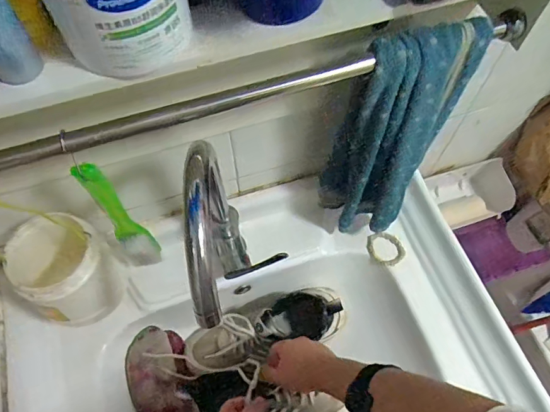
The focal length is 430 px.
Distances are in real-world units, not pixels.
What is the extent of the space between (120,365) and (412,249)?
1.618 feet

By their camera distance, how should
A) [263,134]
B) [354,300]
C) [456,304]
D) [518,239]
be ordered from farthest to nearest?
[518,239] > [354,300] > [456,304] > [263,134]

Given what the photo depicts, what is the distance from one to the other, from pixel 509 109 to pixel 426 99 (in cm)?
75.9

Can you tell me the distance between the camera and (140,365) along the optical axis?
0.671 m

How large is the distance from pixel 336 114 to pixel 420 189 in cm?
27.3

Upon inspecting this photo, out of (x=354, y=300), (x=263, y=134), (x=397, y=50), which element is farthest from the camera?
(x=354, y=300)

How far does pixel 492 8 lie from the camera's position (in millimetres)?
433

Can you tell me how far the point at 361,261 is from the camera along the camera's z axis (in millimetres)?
716

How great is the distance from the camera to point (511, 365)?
1.940 feet

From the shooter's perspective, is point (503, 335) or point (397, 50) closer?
point (397, 50)

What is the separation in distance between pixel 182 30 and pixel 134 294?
0.478 meters

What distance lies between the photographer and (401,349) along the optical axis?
0.670 meters

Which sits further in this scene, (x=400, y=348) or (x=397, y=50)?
(x=400, y=348)

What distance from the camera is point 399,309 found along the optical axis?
677mm

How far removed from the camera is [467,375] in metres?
0.616

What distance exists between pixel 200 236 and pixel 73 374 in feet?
1.375

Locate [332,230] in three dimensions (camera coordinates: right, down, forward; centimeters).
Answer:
(9.6, 4.0, 71.1)

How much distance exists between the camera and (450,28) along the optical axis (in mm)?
395

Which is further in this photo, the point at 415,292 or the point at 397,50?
the point at 415,292

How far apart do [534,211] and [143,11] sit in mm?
885

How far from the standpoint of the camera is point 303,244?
734 millimetres

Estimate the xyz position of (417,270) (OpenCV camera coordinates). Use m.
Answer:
(0.228, 0.104, 0.686)

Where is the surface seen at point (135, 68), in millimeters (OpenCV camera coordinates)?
(-97, -95, 295)
